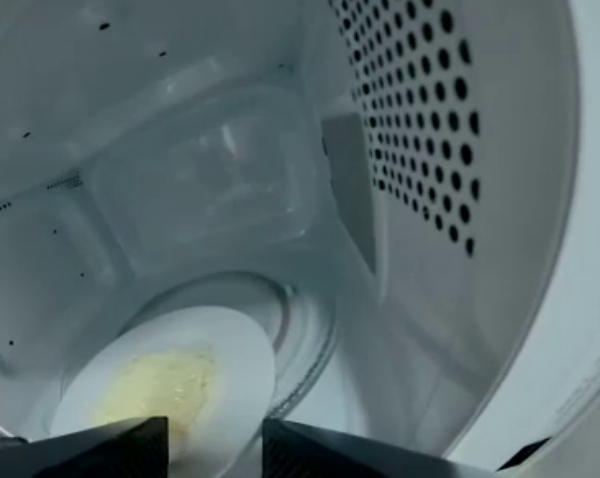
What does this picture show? A gripper's dark jaws are in front of a white plate of pale yellow food inside what looks like a microwave oven.
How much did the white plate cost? Can't tell from the photo.
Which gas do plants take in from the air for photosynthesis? Plants take in carbon dioxide for photosynthesis.
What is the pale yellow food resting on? The pale yellow food is on a white plate.
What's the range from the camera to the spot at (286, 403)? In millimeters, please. 117 millimeters.
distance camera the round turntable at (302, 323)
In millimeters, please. 173 millimeters.
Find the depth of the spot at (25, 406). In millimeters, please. 94 millimeters.
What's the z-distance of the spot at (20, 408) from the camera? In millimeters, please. 89 millimeters.
